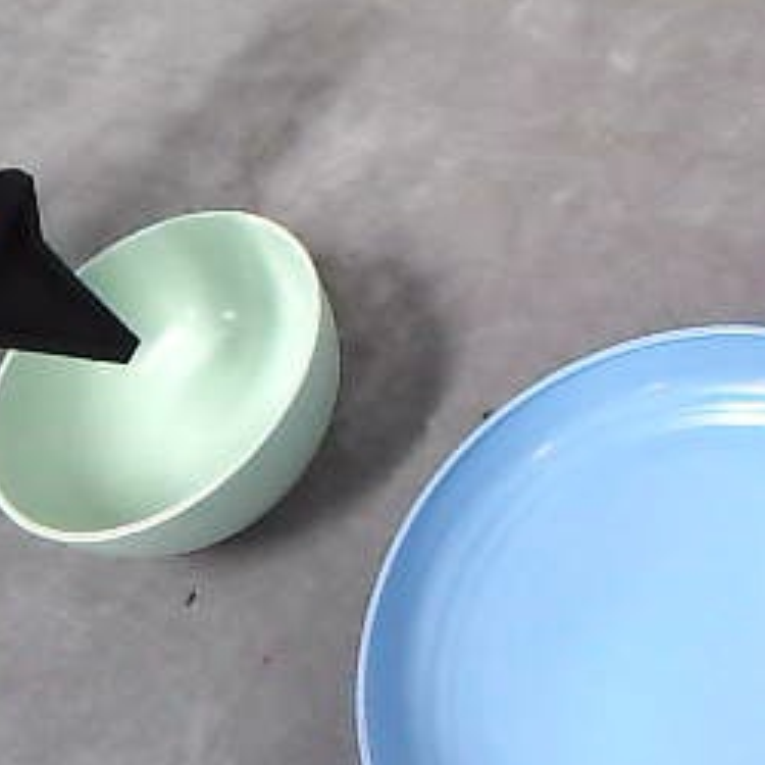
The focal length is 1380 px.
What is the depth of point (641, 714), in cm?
39.2
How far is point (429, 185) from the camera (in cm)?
55.8
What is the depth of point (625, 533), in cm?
42.4
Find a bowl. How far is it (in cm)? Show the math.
Position in the image: (148, 457)
Edges: (51, 540), (296, 243)
Size in the image = √((296 - 51)² + (540 - 243)²) = 385 px
True size ≈ 13.3 cm
Distance = focal length × true size / size in the image = 1380 × 13.3 / 385 = 47.7 cm
